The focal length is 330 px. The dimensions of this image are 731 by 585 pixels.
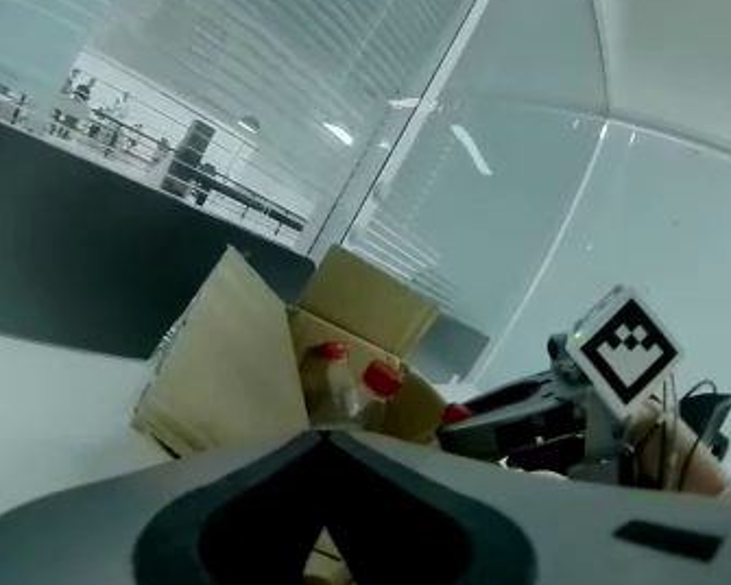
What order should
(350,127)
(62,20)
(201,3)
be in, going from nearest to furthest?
(62,20) → (201,3) → (350,127)

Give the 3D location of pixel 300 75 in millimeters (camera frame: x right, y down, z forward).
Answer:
(-94, -335, 437)

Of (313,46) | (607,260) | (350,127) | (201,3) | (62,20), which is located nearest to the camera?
(62,20)

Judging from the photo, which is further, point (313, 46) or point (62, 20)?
point (313, 46)

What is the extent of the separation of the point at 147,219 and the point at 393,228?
51.6 cm

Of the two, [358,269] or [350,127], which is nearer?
[358,269]

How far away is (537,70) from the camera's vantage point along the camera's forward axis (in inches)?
33.88

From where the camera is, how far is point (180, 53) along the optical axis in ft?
1.05

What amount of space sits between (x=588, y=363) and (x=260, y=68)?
1.680 ft

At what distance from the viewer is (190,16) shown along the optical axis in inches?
11.87

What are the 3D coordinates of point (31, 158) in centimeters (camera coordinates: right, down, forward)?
(-33.2, -13.1, 21.4)

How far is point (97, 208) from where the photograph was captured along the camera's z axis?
0.934 ft

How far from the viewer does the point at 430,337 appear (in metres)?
1.05

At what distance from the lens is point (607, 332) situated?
20.3 centimetres

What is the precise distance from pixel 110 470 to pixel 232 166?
42.5 centimetres

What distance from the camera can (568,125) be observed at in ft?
3.82

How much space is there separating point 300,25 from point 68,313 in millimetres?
518

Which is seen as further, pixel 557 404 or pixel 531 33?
pixel 531 33

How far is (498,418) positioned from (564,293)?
152.4 cm

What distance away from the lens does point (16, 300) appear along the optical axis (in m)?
0.26

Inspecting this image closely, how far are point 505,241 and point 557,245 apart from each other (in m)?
0.60

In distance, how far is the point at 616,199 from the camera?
4.664ft

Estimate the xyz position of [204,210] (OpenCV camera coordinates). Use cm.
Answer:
(-20.5, -10.4, 37.9)
